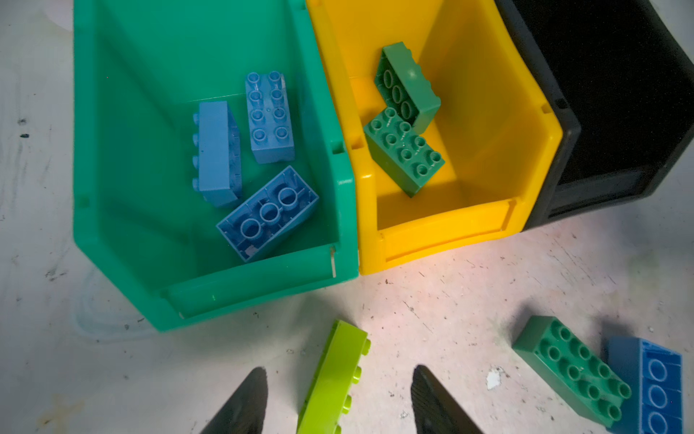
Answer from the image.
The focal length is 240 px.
What left-right shift would put the TCP in line with the yellow bin near (x=495, y=130)?
Options: left by 109 millimeters | right by 109 millimeters
=> right by 109 millimeters
Quick one: is the green container near (x=162, y=55) leftward of the tool tip?
Options: Yes | No
=> Yes
Along the gripper's pointing direction, would the light blue lego near (x=266, y=88) lie beyond a 76 millimeters advance?
Options: Yes | No
=> Yes
Determine if the end effector, advanced 250 millimeters along its pointing direction, would still be short of the yellow bin near (x=495, y=130).
Options: No | Yes
=> No
Where does the light blue lego near (x=266, y=88) sit, left or right, with respect to the gripper?
Options: left | right
=> left
Determine, in the wrist camera frame, whether the TCP must shift up or down to point straight at the green container near (x=162, y=55).
Options: up | down
=> up
Determine the axial distance between the fingertips and the green container near (x=162, y=55).
Options: 241 millimeters | 423 millimeters | 137 millimeters | 78 millimeters
=> 137 millimeters
image from the wrist: is it up or down to get on the yellow bin near (x=495, y=130)
Options: up | down
=> up
